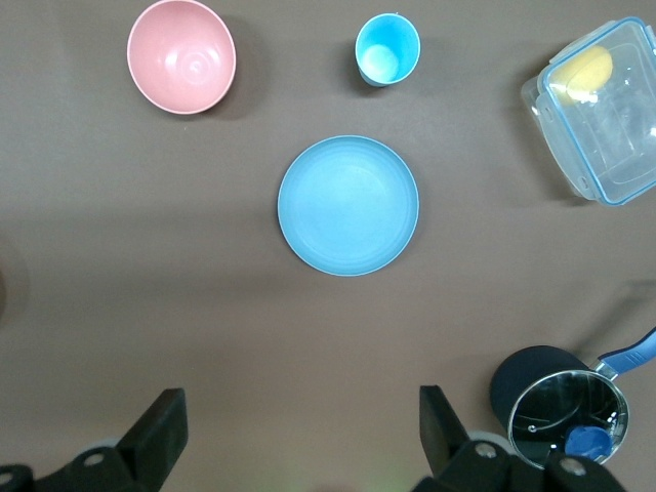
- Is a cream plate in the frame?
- nope
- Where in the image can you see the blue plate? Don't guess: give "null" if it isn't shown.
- (349, 205)
